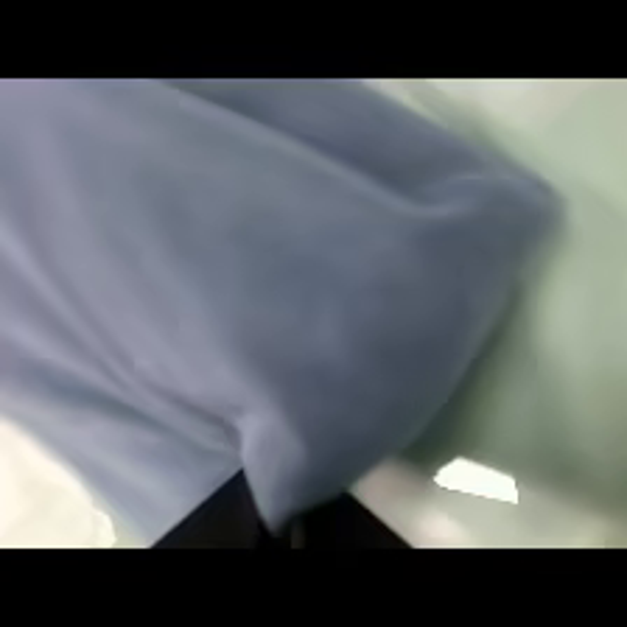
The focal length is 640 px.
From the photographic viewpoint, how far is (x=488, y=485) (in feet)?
0.477

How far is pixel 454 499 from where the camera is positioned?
154mm

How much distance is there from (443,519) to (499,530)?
1.5cm

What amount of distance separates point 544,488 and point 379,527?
0.036 meters

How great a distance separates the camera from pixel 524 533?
0.143m

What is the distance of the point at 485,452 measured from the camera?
0.142 meters

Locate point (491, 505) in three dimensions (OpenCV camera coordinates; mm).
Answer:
(50, 36, 147)

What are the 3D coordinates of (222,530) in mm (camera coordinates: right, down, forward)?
(-11, 39, 138)

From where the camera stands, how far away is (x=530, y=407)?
0.423ft

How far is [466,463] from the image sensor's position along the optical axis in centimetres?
14.7

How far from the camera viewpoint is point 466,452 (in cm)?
14.6

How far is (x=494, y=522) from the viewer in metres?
0.148

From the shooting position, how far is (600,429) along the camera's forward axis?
0.393 ft

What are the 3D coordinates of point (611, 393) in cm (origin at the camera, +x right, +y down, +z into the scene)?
(6.1, 0.8, 11.5)

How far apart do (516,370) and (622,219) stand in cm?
3.7

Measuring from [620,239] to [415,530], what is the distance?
0.094 meters
